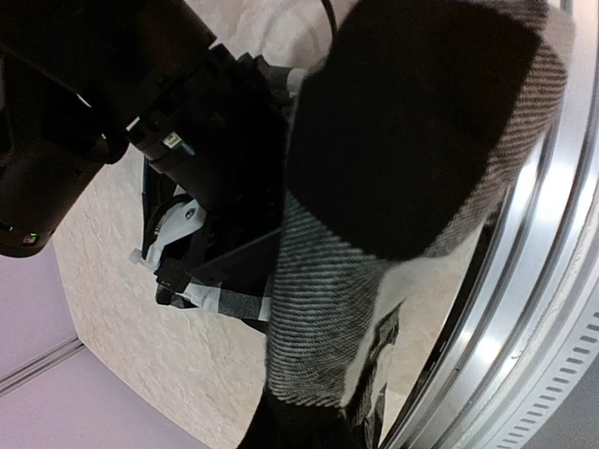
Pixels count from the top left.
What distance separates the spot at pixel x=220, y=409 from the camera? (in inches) 15.8 inches
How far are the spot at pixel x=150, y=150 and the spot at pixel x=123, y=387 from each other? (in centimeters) 71.9 centimeters
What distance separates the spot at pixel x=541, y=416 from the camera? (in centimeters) 19.1 centimeters
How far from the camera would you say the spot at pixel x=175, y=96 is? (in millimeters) 97 millimeters
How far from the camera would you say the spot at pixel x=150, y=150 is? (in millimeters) 114 millimeters
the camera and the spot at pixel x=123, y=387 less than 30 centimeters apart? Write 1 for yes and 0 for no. 0
